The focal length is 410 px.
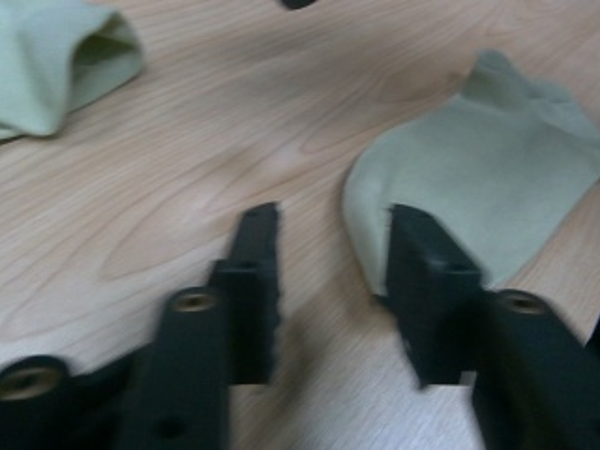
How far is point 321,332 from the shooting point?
12.6cm

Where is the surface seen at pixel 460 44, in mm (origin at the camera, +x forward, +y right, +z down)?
(255, 101, -114)

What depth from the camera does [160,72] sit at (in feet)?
0.585

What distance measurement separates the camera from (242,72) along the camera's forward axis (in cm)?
19.1

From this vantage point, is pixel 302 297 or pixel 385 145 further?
pixel 385 145

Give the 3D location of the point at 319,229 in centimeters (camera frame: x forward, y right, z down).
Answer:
(14.8, 0.7, 0.2)

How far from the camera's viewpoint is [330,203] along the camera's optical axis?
15.7 cm

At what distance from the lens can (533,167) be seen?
0.195m

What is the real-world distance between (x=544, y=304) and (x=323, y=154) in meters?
0.114

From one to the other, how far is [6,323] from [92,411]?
0.216 feet

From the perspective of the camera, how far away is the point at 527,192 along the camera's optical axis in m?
0.182

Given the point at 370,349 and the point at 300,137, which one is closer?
the point at 370,349

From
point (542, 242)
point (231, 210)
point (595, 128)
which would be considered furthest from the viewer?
point (595, 128)

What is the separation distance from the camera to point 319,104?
190 mm

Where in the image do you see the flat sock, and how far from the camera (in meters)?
[490, 177], 0.184 meters

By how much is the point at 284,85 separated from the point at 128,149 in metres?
0.080

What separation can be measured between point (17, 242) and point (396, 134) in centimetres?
15.1

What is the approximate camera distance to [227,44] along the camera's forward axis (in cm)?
20.1

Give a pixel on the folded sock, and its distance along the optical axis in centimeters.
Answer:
(2, 64), 15.1 centimeters
